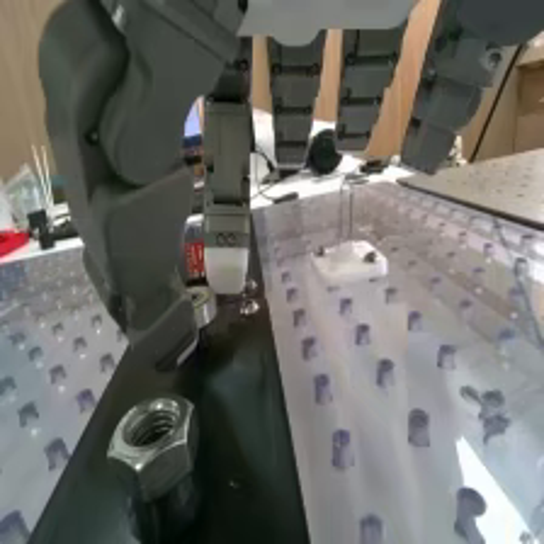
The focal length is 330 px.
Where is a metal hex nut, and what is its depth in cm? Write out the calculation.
Location: (154, 445)
Edges: (131, 409), (182, 477)
Size in pixels = √((182 − 131)² + (477 − 409)²) = 85 px
Physical size ≈ 2.0 cm
Distance = focal length × physical size / size in pixels = 330 × 2.0 / 85 = 7.8 cm
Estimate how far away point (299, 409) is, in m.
0.115
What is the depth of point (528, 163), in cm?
37.9
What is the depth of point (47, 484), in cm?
10.6
